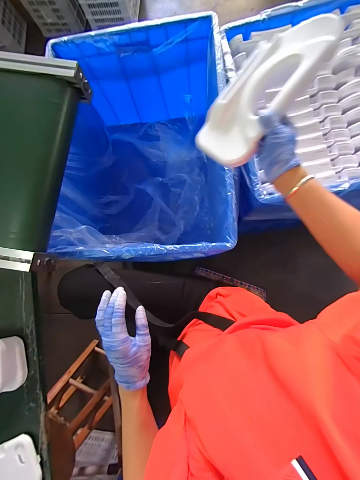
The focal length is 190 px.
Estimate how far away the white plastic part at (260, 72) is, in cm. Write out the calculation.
Endpoints: (330, 13), (210, 158)
Actual size ≈ 34.0 cm
Size in the image = √((330 − 210)² + (158 − 13)²) = 188 px
Distance from the camera = focal length × actual size ÷ size in the image = 190 × 34.0 ÷ 188 = 34.4 cm
